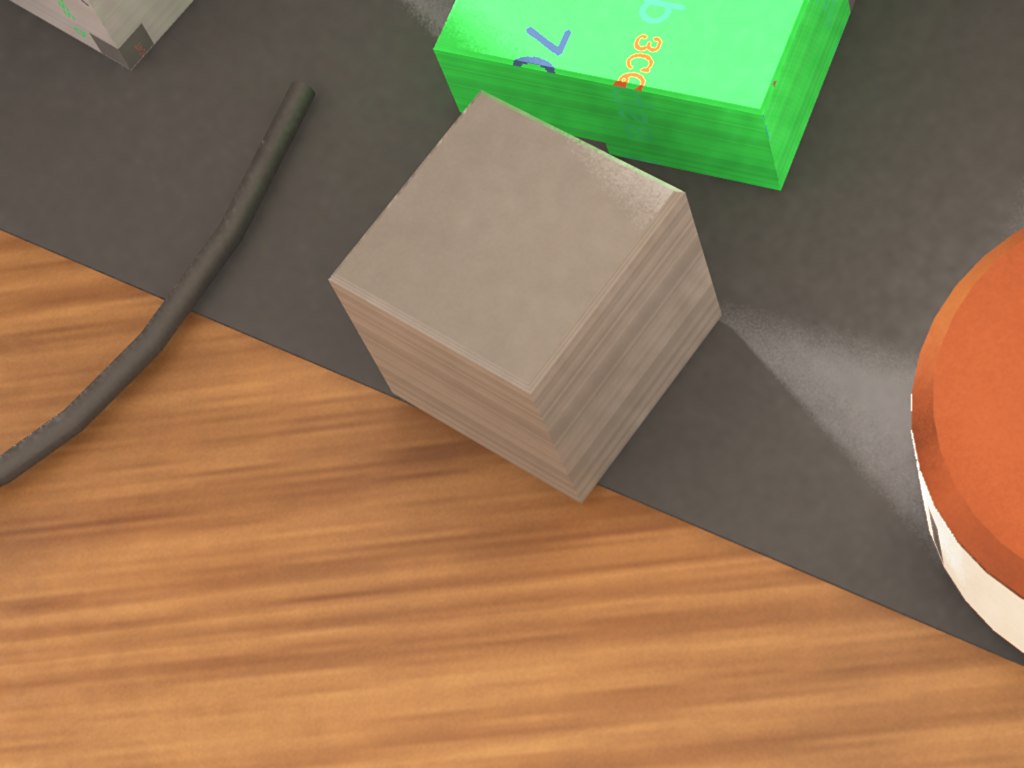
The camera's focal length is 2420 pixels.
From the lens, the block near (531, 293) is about 42.5cm away.
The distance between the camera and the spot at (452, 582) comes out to 45.6cm.
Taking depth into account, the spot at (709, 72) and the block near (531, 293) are 6.7cm apart.
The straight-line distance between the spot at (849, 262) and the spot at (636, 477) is 6.0cm.
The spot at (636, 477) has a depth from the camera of 45.6cm.
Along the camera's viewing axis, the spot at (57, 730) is 46.0cm out.
